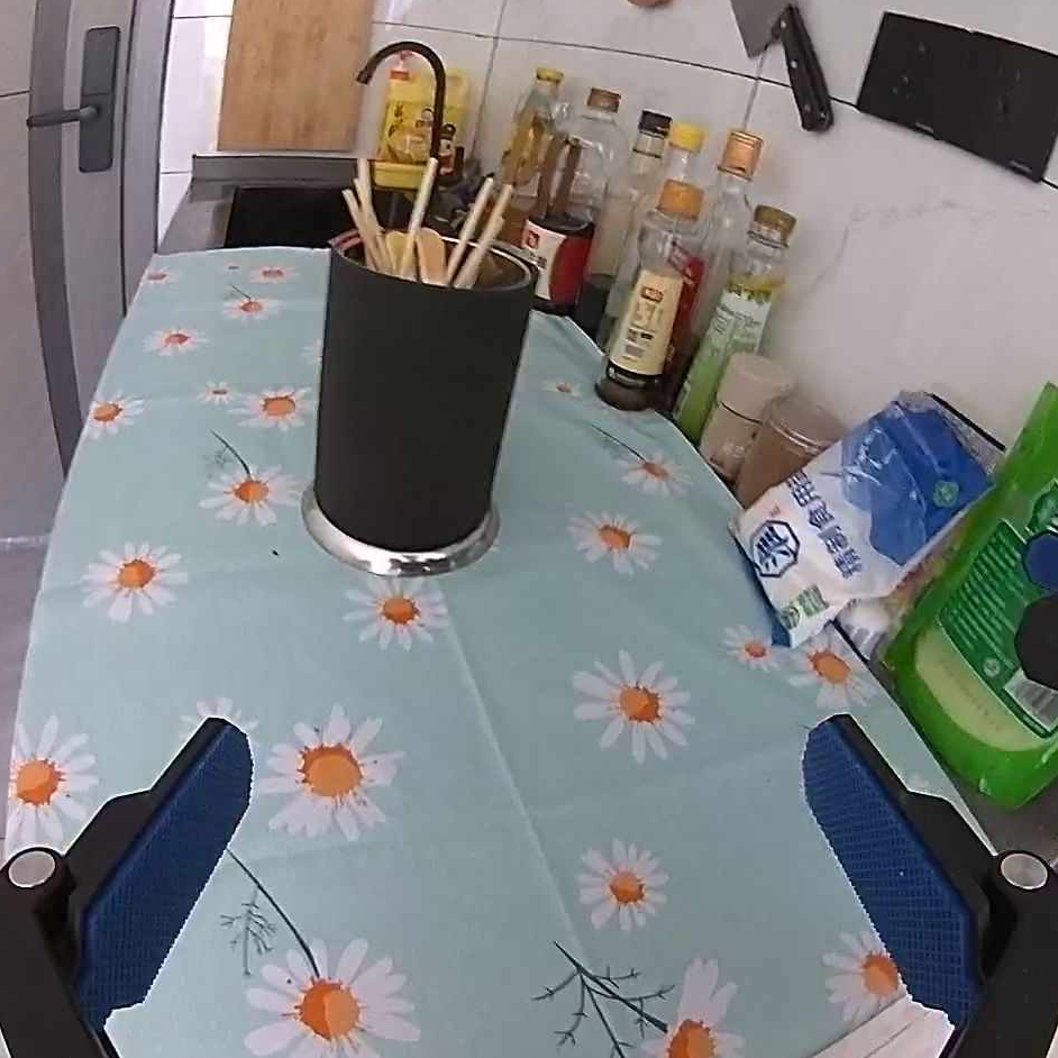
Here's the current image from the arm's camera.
How far should the jaws open to grab the black cylindrical utensil holder at 419,361? (Unit: mm)
98
Which is nearer to us in this shot, the black cylindrical utensil holder at 419,361 or the cutting board at 301,26?
black cylindrical utensil holder
